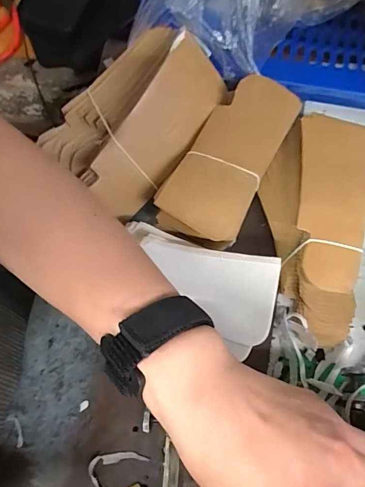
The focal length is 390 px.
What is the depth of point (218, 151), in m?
0.38
